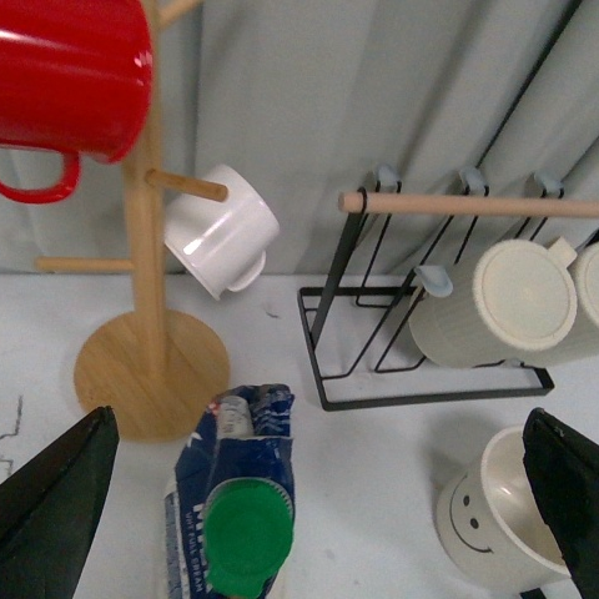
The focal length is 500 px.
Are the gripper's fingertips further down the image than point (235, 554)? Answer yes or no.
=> No.
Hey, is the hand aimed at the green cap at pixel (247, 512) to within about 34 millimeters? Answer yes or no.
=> No
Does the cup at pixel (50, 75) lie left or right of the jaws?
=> Left, that's it.
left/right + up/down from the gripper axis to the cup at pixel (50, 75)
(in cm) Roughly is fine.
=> To line the gripper up with the cup at pixel (50, 75) in its own frame, it should move 8 centimeters left and 5 centimeters up.
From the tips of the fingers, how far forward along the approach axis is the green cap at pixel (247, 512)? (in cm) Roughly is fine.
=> Looks like 3 centimeters.
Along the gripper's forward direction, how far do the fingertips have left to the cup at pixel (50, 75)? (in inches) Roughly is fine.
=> About 4 inches, forward only.
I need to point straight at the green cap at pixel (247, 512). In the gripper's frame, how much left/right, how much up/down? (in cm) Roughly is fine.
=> Move 1 centimeter to the left and 7 centimeters down.
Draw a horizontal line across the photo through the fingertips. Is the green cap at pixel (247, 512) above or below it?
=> In the photo, the green cap at pixel (247, 512) is below the fingertips.
